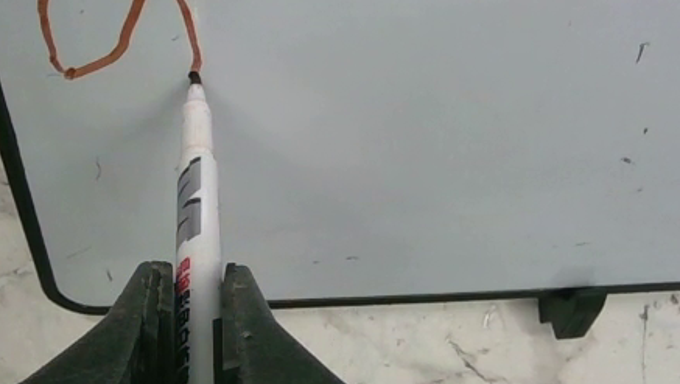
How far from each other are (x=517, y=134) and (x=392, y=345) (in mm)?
127

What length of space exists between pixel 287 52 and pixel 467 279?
13.6 centimetres

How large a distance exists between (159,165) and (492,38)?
4.28 inches

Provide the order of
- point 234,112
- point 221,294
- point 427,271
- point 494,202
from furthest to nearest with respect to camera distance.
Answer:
point 427,271, point 494,202, point 234,112, point 221,294

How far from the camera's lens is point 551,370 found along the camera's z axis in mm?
332

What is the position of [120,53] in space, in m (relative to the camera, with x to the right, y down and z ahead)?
(-0.063, -0.040, 0.186)

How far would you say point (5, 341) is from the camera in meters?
0.274

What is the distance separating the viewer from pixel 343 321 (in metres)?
0.311

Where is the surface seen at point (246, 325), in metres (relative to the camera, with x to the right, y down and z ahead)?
(-0.014, 0.020, 0.100)

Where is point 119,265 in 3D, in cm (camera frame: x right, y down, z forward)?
(-8.4, 2.8, 24.5)

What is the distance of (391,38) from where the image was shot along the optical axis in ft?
0.647

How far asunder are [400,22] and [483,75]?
0.034 metres

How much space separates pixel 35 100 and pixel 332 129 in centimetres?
9.3

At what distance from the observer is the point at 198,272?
13.4cm

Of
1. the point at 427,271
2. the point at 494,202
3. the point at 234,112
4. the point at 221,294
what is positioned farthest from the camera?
the point at 427,271

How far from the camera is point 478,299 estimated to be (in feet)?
0.991

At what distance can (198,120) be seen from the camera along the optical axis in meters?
0.172

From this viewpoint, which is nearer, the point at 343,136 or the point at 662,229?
the point at 343,136

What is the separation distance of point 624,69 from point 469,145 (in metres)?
0.050

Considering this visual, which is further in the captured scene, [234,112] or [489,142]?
[489,142]

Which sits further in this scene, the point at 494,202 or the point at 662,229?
the point at 662,229

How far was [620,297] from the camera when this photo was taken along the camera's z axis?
0.344 meters

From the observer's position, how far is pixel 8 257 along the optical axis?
278 millimetres
